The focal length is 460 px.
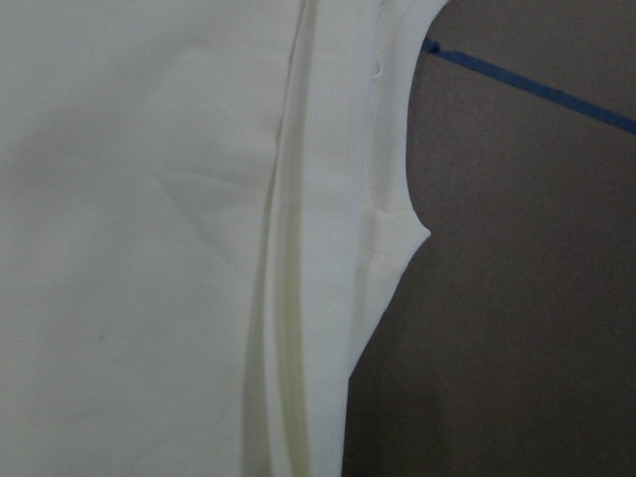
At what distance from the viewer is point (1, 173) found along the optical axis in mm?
179

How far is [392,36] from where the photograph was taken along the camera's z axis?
25.4 centimetres

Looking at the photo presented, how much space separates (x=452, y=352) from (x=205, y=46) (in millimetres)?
183

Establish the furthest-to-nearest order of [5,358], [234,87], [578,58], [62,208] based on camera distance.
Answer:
[578,58]
[234,87]
[62,208]
[5,358]

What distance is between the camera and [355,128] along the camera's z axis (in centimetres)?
22.4

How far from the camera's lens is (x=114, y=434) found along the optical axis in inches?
6.23

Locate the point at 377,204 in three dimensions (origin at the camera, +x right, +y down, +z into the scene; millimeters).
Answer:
(27, -15, 211)

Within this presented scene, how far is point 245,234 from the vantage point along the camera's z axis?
0.637 ft

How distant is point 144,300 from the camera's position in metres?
0.18

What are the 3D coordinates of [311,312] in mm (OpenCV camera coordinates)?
(-3, 31, 188)

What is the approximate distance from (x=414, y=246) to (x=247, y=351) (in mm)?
86

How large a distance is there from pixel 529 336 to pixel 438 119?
11.7 centimetres

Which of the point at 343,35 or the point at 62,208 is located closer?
the point at 62,208

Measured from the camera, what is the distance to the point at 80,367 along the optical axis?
0.535ft

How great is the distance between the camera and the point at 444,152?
23.6cm

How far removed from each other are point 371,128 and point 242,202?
0.07 m

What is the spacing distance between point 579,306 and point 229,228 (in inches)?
6.63

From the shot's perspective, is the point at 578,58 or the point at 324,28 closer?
the point at 324,28

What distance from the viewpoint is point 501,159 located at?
242 millimetres

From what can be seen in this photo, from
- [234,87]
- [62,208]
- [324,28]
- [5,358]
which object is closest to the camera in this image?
[5,358]

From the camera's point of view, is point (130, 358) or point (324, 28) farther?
point (324, 28)

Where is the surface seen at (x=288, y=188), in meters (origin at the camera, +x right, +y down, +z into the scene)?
(-0.014, -0.022, 0.205)

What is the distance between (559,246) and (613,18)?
0.614ft
